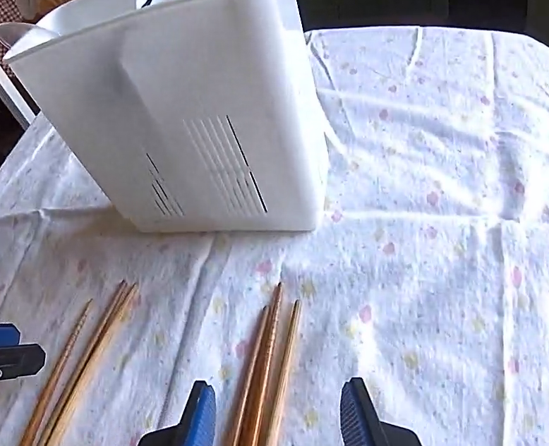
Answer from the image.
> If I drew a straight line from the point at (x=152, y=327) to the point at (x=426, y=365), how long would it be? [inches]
~6.2 in
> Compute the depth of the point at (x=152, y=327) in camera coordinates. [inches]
About 9.7 in.
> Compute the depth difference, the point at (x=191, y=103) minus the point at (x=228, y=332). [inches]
Depth difference is -1.6 in.
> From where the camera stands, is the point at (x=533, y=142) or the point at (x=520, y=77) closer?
The point at (x=533, y=142) is the nearer one.
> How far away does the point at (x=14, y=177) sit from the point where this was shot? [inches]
Estimated at 16.0 in.
